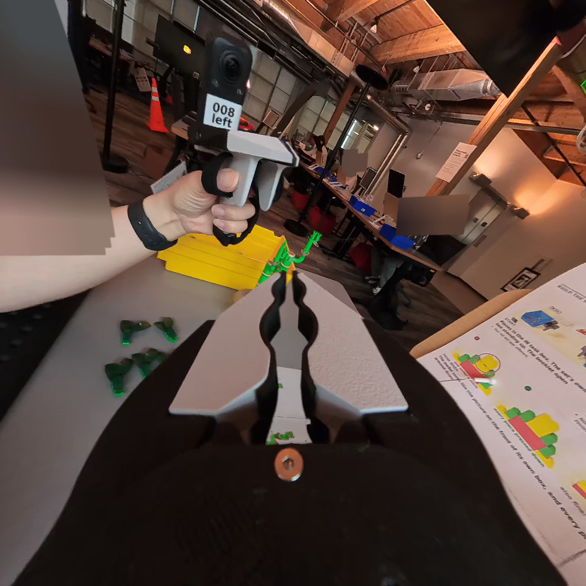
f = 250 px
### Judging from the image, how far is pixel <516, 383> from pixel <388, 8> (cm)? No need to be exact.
I get 662 centimeters.

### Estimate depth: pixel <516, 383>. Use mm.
I'd say 329 millimeters.

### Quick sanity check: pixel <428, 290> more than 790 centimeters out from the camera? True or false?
False

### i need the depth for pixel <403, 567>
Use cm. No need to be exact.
Looks like 4 centimeters.

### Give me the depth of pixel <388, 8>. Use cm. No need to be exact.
431 centimeters or so.

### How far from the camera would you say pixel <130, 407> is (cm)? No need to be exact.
I'd estimate 6 centimeters.

